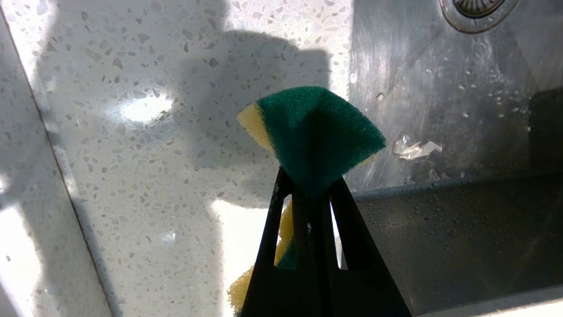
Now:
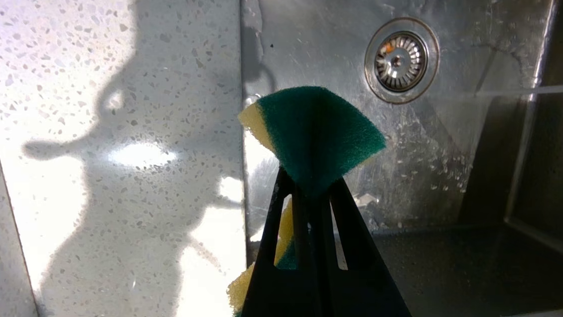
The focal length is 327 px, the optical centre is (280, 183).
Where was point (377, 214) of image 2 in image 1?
[439, 164]
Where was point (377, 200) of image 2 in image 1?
[440, 148]
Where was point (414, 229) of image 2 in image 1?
[478, 179]
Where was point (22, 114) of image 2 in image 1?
[64, 55]
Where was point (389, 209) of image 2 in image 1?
[453, 157]
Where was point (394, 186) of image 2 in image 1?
[460, 132]
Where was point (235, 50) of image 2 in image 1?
out of view
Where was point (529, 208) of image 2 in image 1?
out of view
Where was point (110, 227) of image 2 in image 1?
[185, 201]
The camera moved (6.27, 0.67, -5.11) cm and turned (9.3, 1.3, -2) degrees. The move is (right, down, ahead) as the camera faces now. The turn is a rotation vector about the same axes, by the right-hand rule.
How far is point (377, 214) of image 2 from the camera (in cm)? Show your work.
Same point in image 1: (439, 164)
Lens distortion: small
Without the rotation = (439, 164) rotated by (-9.3, -1.3, 2) degrees = (430, 223)
Shift in x = 430 - 377 = 53 px
Pixels from centre = 430 - 280 = 150 px
Depth = (focal length * move right - pixels from centre * move ahead) / shift = (327 * 6.27 - 150 * (-5.11)) / 53 = (2050.29 - (-766.5)) / 53 = 2816.79 / 53 = 53.1 cm
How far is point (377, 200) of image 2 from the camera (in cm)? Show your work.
Same point in image 1: (440, 148)
Lens distortion: small
Without the rotation = (440, 148) rotated by (-9.3, -1.3, 2) degrees = (431, 207)
Shift in x = 431 - 377 = 54 px
Pixels from centre = 431 - 280 = 151 px
Depth = (focal length * move right - pixels from centre * move ahead) / shift = (327 * 6.27 - 151 * (-5.11)) / 54 = (2050.29 - (-771.61)) / 54 = 2821.9 / 54 = 52.3 cm
